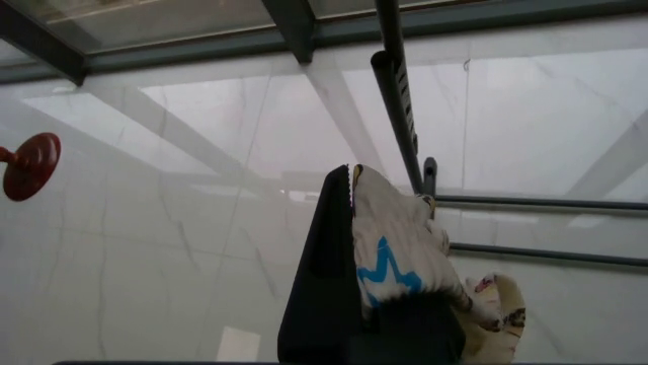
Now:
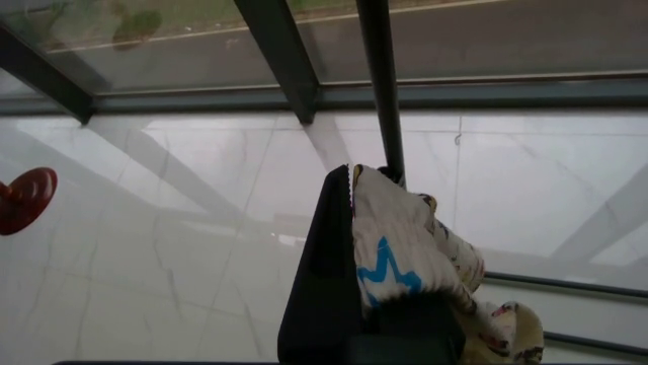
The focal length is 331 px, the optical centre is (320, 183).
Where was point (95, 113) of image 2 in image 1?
[89, 73]
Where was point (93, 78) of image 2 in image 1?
[80, 35]
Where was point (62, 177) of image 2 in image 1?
[64, 142]
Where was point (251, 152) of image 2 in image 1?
[250, 99]
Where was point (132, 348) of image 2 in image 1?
[150, 297]
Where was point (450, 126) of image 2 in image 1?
[458, 51]
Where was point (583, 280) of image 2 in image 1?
[603, 200]
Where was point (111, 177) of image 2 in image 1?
[113, 137]
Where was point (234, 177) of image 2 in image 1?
[235, 126]
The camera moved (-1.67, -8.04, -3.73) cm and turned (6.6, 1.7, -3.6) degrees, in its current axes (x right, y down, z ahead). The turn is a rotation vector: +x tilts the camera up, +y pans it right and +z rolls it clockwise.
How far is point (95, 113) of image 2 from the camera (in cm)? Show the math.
In image 1: (89, 73)
Lens distortion: small
Corrected for the turn = (89, 73) rotated by (-6.6, -1.7, 3.6) degrees = (88, 98)
Disparity in y = 98 − 113 = -15 px
Pixels from centre = 98 − 183 = -85 px
Depth = (focal length × move down − pixels from centre × move ahead) / disparity = (331 × (-8.04) − (-85) × (-3.73)) / (-15) = (-2661.24 − 317.05) / (-15) = -2978.29 / (-15) = 198.6 cm
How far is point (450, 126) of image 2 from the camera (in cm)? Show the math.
In image 1: (458, 51)
Lens distortion: small
Corrected for the turn = (458, 51) rotated by (-6.6, -1.7, 3.6) degrees = (448, 103)
Disparity in y = 103 − 126 = -23 px
Pixels from centre = 103 − 183 = -80 px
Depth = (focal length × move down − pixels from centre × move ahead) / disparity = (331 × (-8.04) − (-80) × (-3.73)) / (-23) = (-2661.24 − 298.4) / (-23) = -2959.64 / (-23) = 128.7 cm
